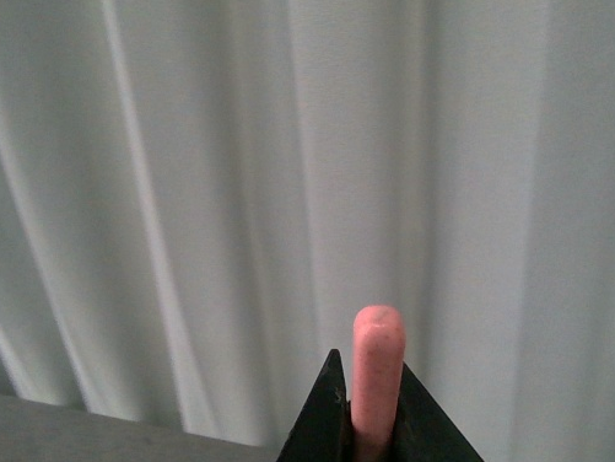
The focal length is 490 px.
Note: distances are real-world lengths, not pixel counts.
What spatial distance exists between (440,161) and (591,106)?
0.11m

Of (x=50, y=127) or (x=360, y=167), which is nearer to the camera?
(x=360, y=167)

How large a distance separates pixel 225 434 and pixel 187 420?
56 millimetres

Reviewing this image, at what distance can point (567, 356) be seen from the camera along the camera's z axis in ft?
1.41

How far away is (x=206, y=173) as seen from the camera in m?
0.46

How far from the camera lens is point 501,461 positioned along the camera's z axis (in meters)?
0.49

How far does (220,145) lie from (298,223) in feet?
0.36

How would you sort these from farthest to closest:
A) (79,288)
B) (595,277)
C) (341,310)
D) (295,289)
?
1. (79,288)
2. (295,289)
3. (341,310)
4. (595,277)

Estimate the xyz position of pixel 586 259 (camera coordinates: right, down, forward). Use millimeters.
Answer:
(227, 24, 394)

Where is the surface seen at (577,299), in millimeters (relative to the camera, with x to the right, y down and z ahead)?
(227, 57, 406)

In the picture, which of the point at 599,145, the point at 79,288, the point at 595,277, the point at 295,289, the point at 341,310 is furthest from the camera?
the point at 79,288

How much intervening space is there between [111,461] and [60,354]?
17.1 cm

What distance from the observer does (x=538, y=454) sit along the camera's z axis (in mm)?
478

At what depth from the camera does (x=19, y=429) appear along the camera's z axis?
669 millimetres

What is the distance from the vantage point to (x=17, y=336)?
65.1 cm

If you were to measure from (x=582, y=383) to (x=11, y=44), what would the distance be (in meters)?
0.61

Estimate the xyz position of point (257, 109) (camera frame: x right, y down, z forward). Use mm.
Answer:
(-44, -106, 434)

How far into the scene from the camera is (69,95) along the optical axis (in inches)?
18.69

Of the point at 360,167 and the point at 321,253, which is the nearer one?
the point at 360,167

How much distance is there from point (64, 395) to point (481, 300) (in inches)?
24.14

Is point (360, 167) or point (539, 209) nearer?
point (539, 209)

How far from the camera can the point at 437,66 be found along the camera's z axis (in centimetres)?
36.7

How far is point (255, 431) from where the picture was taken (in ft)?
2.02
